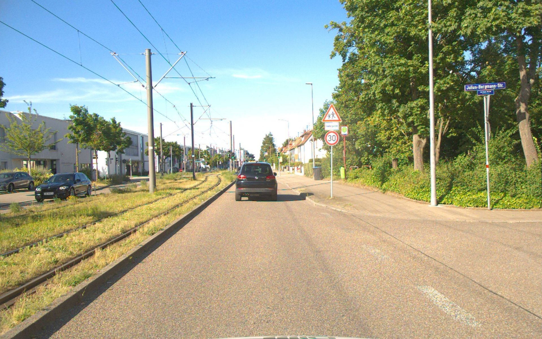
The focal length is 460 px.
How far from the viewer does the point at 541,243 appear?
8.75m

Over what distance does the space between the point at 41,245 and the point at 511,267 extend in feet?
26.7

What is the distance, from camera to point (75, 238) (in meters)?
9.58

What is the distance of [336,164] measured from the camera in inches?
1387

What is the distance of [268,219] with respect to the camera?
1314 centimetres

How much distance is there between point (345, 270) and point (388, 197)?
38.1ft

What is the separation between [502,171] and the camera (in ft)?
51.0

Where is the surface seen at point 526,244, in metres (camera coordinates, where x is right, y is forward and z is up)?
(4.78, 8.68, -1.41)

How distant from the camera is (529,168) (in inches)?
580

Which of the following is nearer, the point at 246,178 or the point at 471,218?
the point at 471,218

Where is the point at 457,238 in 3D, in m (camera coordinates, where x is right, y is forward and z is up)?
(3.87, 9.70, -1.44)

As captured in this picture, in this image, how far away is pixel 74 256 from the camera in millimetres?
7638

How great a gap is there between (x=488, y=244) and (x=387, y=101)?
12072 millimetres

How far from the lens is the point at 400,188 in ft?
60.8

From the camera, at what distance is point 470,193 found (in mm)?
15609

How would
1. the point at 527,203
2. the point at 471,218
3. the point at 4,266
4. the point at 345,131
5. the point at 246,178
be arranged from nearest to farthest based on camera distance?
the point at 4,266, the point at 471,218, the point at 527,203, the point at 246,178, the point at 345,131

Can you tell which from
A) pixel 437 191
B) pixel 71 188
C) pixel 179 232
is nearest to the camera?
pixel 179 232

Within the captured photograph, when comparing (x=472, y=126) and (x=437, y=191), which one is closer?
(x=437, y=191)

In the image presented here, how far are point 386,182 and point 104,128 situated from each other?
35.8 metres

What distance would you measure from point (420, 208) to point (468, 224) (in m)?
3.33

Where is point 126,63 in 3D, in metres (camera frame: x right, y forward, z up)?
(-8.40, 25.61, 5.51)

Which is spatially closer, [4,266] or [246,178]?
[4,266]

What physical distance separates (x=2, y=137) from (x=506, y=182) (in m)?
47.9
